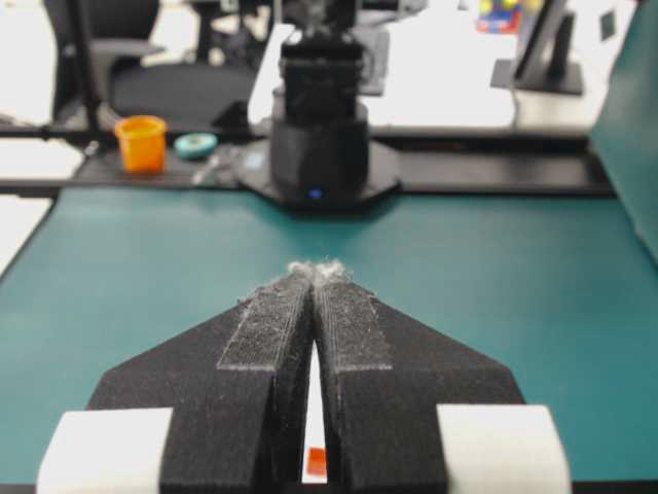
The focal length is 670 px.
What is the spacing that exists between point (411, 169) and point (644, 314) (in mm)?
377

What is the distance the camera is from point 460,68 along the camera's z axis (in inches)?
53.19

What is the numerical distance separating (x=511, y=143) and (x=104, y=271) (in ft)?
2.08

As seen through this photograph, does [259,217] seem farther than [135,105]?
No

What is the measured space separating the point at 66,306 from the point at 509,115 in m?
0.79

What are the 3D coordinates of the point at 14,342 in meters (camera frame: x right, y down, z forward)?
(-0.268, 0.074, 0.577)

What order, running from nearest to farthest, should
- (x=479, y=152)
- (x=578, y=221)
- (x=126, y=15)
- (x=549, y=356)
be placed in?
(x=549, y=356) < (x=578, y=221) < (x=479, y=152) < (x=126, y=15)

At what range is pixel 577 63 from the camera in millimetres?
1415

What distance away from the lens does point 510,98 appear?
120.1 cm

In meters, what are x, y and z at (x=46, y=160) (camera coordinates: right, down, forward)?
(-0.375, -0.130, 0.899)

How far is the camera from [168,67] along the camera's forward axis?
1937mm

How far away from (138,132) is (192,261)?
0.916ft

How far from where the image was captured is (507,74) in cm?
132.5

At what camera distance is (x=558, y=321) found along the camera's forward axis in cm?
63.9

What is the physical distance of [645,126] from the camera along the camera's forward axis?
76.4 centimetres

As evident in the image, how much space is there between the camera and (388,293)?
666 mm

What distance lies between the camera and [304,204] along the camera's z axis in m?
0.79

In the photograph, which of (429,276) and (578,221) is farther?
(578,221)

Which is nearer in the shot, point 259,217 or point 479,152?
point 259,217

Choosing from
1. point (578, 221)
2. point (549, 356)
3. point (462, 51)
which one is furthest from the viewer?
point (462, 51)

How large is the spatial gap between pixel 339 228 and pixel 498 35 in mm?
1056

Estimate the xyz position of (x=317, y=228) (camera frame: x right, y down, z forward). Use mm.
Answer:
(-9, -32, 774)

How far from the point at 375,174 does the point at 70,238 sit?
37.7 centimetres
